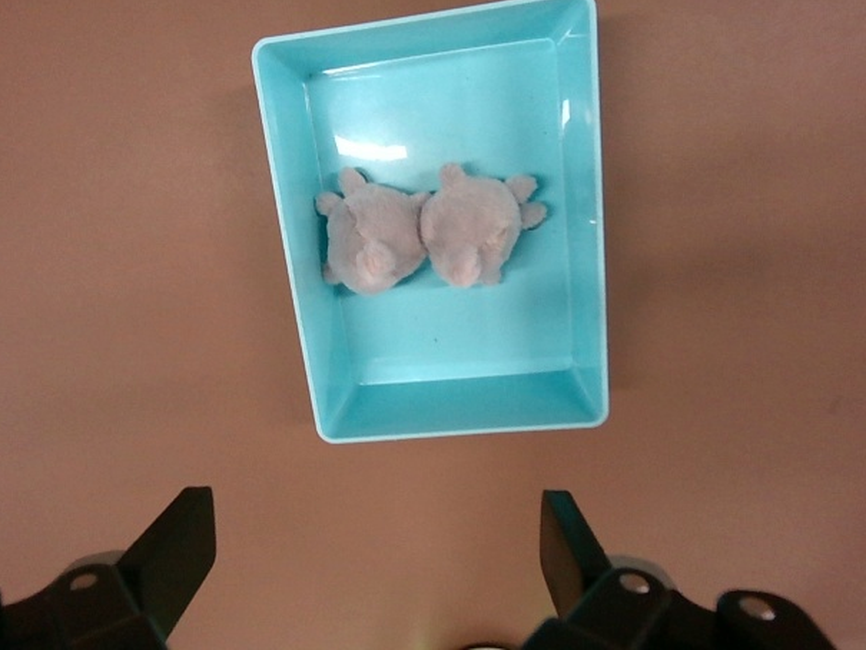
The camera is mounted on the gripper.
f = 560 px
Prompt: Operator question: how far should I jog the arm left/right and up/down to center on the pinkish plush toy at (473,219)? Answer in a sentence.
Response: That's 5.8 cm to the right and 11.1 cm up.

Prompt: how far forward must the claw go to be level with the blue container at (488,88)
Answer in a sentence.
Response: I'd say 33.5 cm.

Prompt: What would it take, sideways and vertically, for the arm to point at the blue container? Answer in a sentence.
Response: I'd say 7.6 cm to the right and 22.8 cm up.

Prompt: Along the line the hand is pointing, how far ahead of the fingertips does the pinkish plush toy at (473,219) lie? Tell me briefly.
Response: About 28.6 cm, forward only.

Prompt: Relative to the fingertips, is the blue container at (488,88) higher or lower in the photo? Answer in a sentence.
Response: In the photo, the blue container at (488,88) appears higher than the fingertips.

